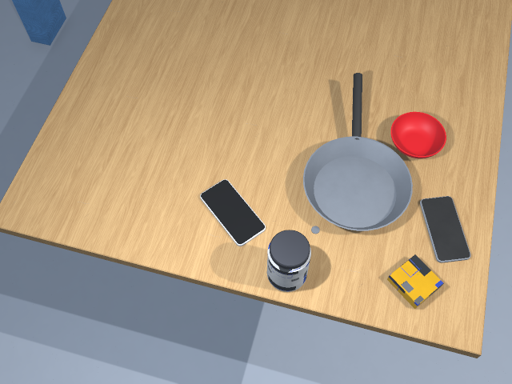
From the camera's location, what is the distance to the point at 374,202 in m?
1.323

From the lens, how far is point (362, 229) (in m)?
1.253

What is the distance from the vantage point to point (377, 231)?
129.3 cm

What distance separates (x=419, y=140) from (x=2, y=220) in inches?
38.24

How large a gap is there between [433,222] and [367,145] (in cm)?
22.9

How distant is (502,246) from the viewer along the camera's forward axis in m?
2.302

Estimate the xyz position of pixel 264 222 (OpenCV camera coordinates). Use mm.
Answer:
(18, 68, 1304)

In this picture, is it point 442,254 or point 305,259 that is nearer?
point 305,259

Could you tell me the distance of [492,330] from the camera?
214.1 cm

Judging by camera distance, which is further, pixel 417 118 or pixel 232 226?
pixel 417 118

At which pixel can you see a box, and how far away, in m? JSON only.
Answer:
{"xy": [415, 281], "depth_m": 1.208}

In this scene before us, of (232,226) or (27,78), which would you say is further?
(27,78)

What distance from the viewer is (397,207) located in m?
1.302

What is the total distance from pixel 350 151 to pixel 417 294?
366mm

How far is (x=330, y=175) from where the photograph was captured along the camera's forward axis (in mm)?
1357

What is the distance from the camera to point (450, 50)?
1.545 metres

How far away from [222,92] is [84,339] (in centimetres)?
114.5

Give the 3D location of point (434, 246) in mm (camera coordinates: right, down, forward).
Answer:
(381, 115, 1267)
